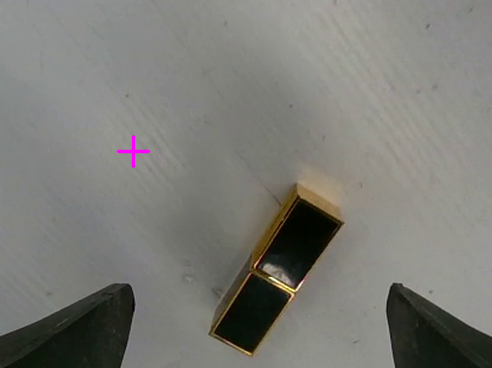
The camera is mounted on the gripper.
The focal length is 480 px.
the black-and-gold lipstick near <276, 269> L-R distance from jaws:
0.5 centimetres to the right.
